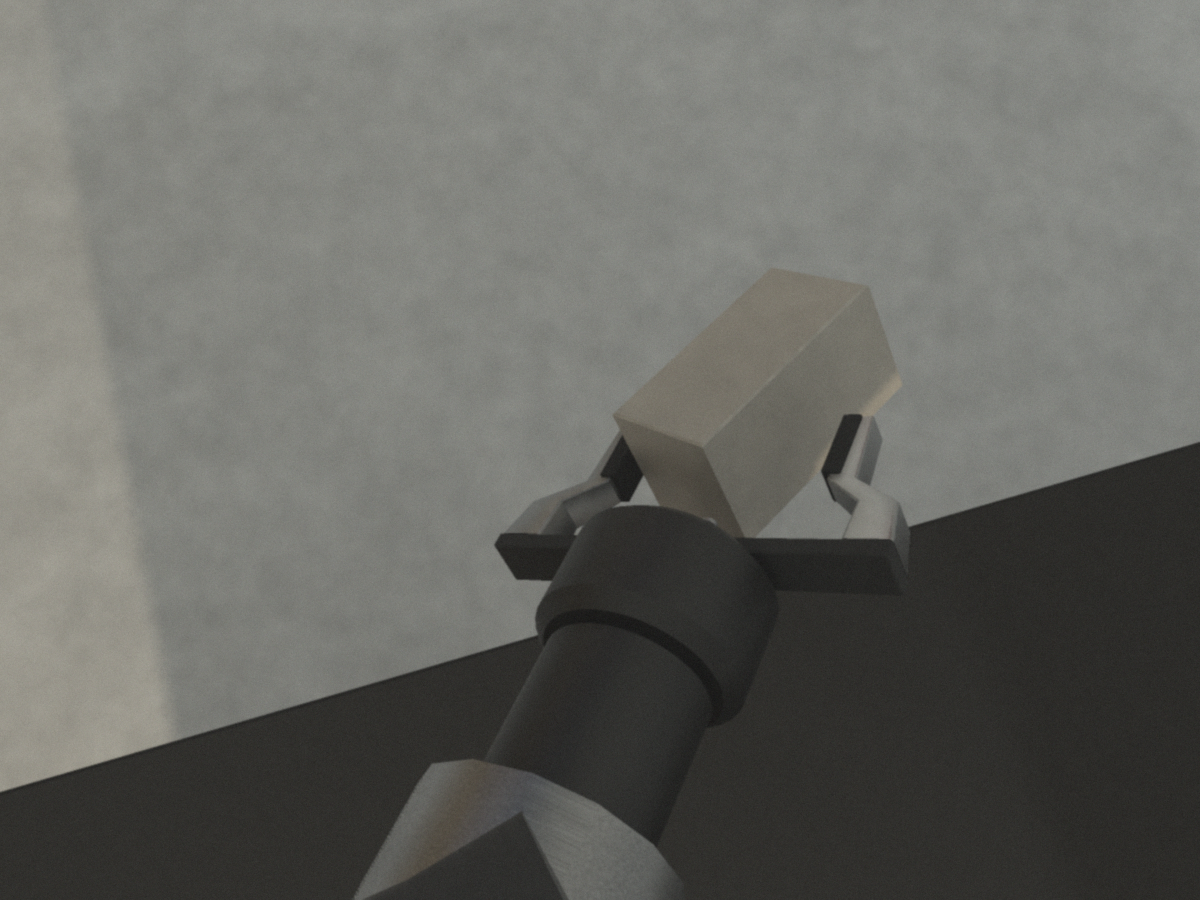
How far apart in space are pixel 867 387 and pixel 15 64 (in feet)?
4.07

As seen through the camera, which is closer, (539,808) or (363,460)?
(539,808)

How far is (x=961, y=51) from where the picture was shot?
4.418 ft

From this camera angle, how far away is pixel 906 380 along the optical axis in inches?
48.18

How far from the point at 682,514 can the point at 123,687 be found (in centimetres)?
92.7

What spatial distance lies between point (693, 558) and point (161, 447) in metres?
0.98

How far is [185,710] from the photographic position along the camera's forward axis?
112.8cm

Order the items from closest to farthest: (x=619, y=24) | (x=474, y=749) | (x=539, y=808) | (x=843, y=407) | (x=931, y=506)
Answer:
(x=539, y=808) < (x=843, y=407) < (x=474, y=749) < (x=931, y=506) < (x=619, y=24)

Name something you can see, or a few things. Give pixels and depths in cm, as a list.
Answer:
- box (759, 399): 39.4 cm

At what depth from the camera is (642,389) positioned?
41.9 cm

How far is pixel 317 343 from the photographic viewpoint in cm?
124.4

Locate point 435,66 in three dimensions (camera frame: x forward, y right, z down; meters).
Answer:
(1.348, -0.177, -0.412)

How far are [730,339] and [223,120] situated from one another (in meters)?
1.06

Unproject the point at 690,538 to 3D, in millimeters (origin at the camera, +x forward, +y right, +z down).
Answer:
(347, 25, 24)

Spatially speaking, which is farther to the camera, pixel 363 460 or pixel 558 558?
pixel 363 460

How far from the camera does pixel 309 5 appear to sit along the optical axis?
1.38 meters

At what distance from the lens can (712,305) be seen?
1.25 metres

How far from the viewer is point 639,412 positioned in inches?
16.14
